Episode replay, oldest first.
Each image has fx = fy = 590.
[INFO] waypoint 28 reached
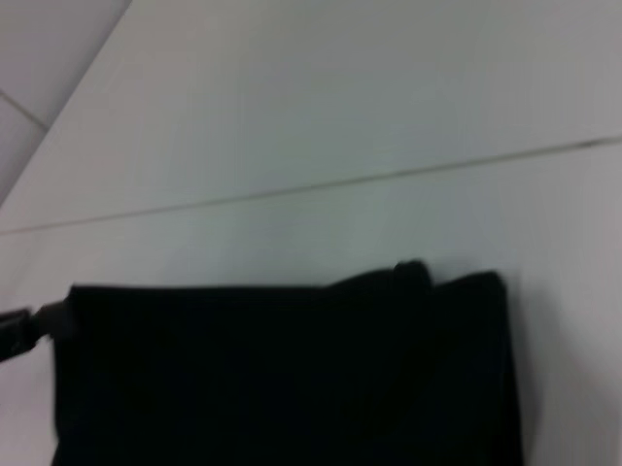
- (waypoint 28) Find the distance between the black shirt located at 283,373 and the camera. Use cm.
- 33.0 cm
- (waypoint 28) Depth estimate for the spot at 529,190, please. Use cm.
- 32.1 cm
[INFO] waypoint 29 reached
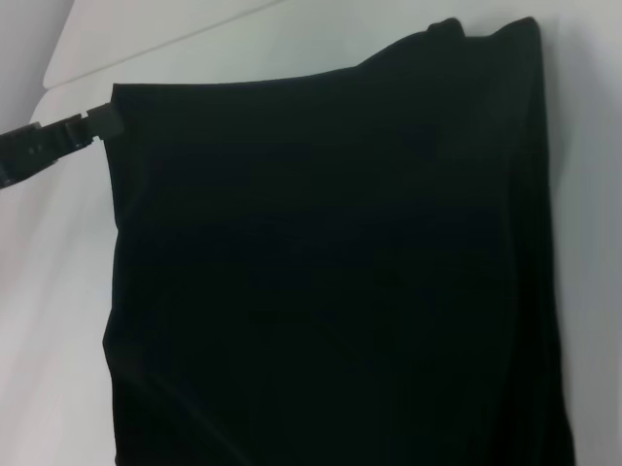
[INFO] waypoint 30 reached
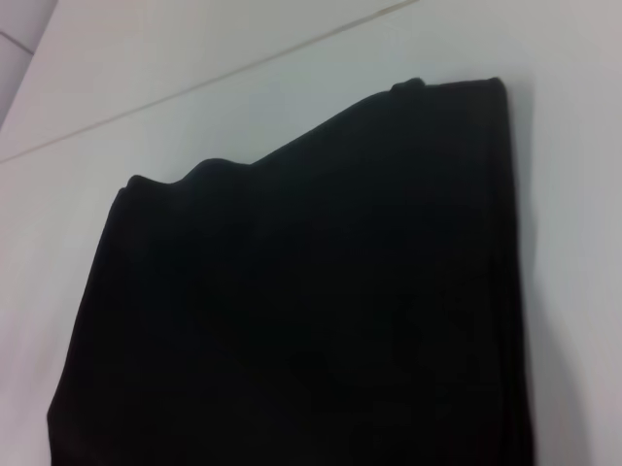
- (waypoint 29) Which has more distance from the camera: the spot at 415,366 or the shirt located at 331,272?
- The shirt located at 331,272
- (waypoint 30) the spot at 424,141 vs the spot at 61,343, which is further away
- The spot at 61,343
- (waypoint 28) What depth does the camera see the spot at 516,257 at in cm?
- 30.2 cm
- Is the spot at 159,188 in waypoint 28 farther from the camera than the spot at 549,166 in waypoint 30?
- Yes
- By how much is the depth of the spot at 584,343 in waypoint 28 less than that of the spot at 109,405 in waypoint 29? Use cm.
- 14.7 cm
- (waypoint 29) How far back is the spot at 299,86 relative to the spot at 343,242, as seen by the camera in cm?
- 7.0 cm
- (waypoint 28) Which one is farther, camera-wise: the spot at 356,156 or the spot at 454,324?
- The spot at 356,156
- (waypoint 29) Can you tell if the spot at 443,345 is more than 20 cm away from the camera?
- Yes
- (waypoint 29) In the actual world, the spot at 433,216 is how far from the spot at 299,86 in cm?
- 14.2 cm
